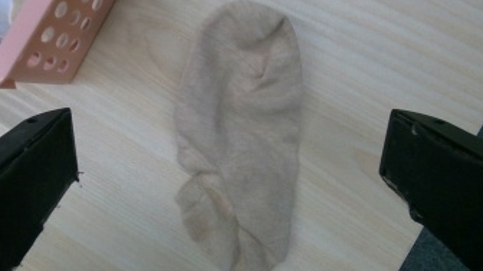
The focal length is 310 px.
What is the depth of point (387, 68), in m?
0.197
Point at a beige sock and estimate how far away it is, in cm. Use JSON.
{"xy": [242, 135], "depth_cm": 20.4}
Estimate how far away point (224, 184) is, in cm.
20.4
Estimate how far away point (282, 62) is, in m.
0.202
